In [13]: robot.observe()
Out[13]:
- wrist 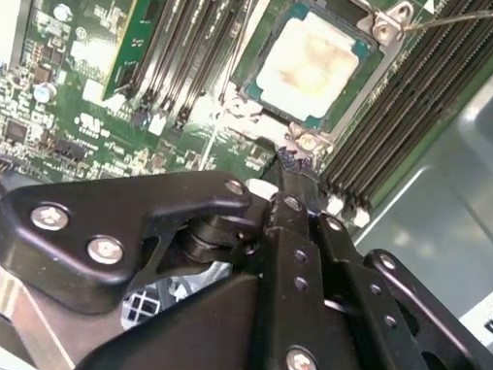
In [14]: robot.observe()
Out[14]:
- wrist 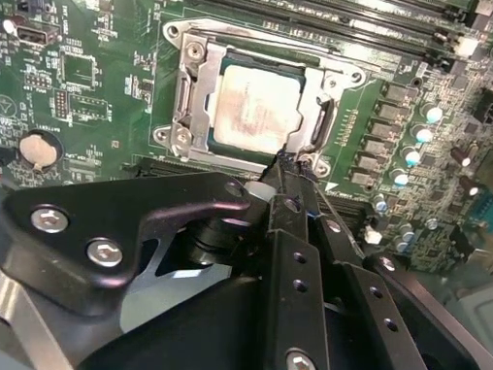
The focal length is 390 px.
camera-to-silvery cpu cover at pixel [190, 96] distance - 20 cm
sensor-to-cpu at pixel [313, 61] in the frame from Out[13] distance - 20 cm
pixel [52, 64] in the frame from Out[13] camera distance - 21 cm
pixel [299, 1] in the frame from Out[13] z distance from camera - 19 cm
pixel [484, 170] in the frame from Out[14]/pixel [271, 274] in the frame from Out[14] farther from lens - pixel [484, 170] in the frame from Out[14]
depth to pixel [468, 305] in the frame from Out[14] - 21 cm
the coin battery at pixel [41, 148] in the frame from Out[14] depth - 22 cm
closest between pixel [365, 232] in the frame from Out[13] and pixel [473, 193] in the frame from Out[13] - pixel [473, 193] in the frame from Out[13]
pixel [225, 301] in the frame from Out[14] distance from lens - 8 cm
